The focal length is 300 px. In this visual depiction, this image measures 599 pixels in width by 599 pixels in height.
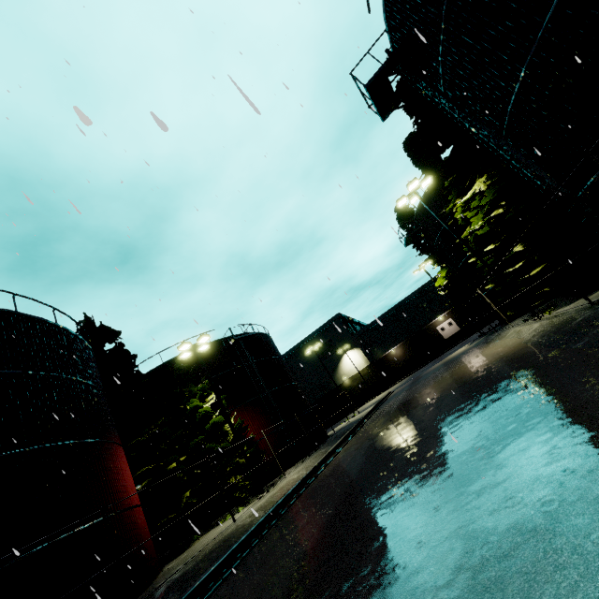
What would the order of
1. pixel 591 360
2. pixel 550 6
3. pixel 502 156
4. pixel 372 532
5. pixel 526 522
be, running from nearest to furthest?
pixel 526 522, pixel 372 532, pixel 591 360, pixel 550 6, pixel 502 156

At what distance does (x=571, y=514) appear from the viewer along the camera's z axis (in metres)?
2.53

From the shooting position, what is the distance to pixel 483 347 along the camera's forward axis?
65.7 feet

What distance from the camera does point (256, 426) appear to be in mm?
24125

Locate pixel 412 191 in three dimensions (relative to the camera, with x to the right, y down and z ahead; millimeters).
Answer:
(7084, -6790, 18812)

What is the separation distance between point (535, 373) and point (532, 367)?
0.90 meters

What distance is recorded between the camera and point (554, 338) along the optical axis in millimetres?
9133

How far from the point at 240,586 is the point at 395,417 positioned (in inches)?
410

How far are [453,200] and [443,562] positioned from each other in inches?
792

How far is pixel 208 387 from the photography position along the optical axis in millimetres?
21172

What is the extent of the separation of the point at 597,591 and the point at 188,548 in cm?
1859

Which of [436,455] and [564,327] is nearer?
[436,455]

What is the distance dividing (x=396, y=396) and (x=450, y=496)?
24.8 meters

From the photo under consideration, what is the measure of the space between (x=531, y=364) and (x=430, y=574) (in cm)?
722

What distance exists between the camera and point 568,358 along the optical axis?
6531mm

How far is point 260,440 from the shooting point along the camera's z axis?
23609mm

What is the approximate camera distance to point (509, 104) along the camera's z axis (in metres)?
9.00

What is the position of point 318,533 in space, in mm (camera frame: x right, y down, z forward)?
(380, 4626, 5934)

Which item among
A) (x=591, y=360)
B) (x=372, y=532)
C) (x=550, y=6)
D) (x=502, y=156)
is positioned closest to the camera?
(x=372, y=532)

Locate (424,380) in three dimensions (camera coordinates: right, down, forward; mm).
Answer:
(10241, 6635, 24547)

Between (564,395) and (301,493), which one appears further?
(301,493)

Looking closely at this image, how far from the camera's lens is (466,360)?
61.9 ft

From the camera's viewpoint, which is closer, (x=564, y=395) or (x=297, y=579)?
(x=297, y=579)
